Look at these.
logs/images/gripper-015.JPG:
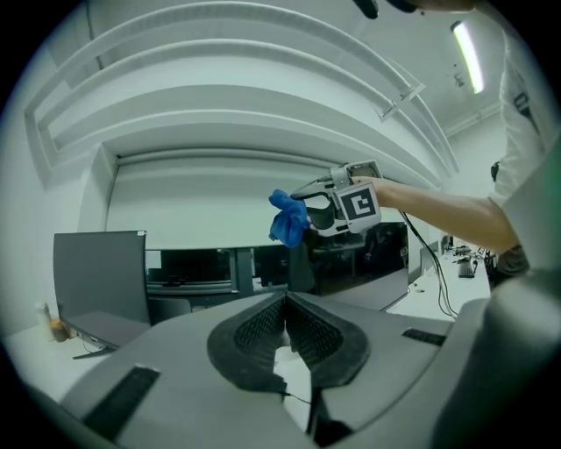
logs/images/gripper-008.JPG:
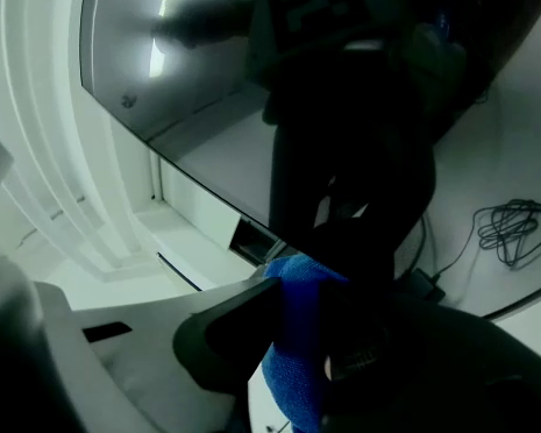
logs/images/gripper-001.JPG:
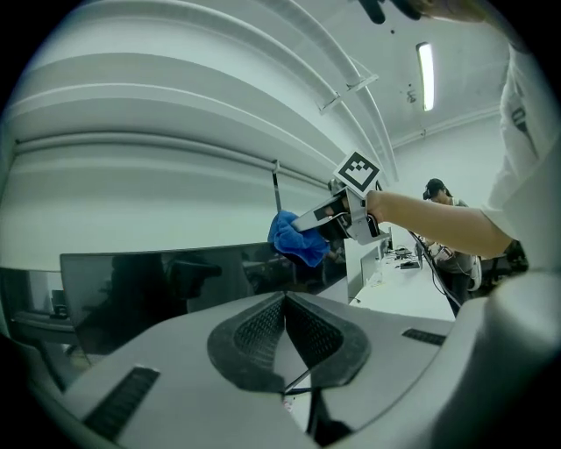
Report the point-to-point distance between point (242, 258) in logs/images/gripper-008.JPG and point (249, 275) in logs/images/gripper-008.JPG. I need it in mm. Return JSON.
{"answer_mm": 113}
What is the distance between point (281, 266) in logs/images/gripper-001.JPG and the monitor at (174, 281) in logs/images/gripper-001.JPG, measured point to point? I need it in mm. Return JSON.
{"answer_mm": 176}
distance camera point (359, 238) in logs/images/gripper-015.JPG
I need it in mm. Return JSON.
{"answer_mm": 407}
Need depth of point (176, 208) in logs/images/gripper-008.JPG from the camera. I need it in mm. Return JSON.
{"answer_mm": 1134}
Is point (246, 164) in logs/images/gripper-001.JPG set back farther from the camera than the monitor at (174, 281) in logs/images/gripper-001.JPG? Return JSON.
{"answer": true}
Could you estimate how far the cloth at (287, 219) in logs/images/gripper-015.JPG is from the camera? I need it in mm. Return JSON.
{"answer_mm": 256}
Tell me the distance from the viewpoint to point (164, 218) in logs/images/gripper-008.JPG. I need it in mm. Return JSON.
{"answer_mm": 1110}
